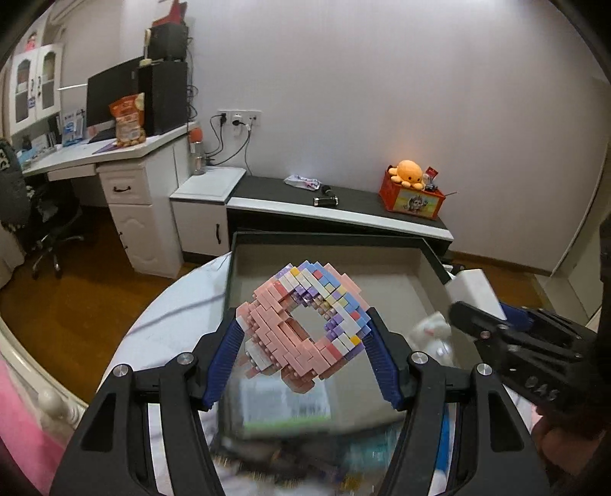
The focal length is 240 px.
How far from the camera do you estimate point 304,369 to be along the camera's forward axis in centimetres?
9.2

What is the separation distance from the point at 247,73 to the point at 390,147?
880 millimetres

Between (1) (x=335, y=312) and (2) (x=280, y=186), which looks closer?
(1) (x=335, y=312)

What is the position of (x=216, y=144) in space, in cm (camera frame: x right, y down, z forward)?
(-48.0, -61.7, 120.1)

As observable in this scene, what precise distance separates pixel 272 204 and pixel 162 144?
0.59m

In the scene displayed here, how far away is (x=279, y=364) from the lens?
0.318ft

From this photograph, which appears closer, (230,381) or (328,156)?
(230,381)

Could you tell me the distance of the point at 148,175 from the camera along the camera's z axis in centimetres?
79.5

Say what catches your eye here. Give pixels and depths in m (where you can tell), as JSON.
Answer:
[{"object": "pink-and-pastel brick-built ring", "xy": [302, 324]}, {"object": "black-rimmed tray", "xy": [344, 239], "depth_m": 0.315}]

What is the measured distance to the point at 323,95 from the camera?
101.1 centimetres

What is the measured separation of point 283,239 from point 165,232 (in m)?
0.97

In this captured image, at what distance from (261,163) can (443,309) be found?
4.046 feet

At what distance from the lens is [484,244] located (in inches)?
59.56

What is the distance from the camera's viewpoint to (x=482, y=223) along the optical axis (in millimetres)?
1393

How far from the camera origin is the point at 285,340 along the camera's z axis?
0.323 ft

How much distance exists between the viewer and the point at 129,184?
78.5cm

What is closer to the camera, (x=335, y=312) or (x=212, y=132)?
(x=335, y=312)

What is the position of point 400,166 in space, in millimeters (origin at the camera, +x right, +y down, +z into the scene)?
(520, -441, 1086)
